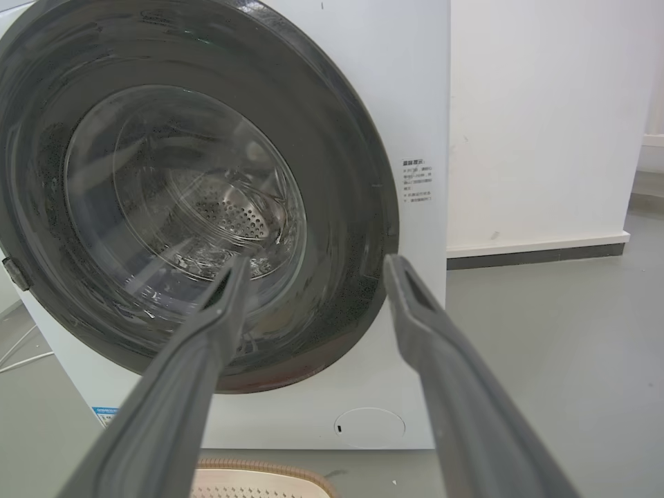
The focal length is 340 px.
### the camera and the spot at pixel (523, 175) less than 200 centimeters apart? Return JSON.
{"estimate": true}

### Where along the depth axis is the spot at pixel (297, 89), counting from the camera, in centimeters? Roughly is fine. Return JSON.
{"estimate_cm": 30}

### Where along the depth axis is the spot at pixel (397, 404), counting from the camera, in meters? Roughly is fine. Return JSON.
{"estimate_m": 0.54}

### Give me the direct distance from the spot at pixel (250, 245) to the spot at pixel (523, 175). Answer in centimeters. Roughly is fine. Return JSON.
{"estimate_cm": 82}

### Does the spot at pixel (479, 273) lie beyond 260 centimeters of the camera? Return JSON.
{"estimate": false}

